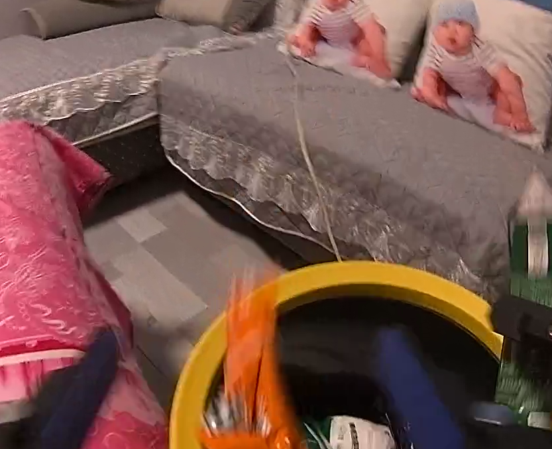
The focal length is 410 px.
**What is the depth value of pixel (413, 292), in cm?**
approx. 31.6 centimetres

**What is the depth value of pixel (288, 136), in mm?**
approx. 806 millimetres

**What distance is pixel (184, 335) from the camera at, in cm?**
approx. 88.7 centimetres

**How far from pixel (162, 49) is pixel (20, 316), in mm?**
approx. 1106 millimetres

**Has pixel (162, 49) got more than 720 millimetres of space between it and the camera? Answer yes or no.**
yes

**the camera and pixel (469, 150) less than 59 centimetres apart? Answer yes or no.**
no

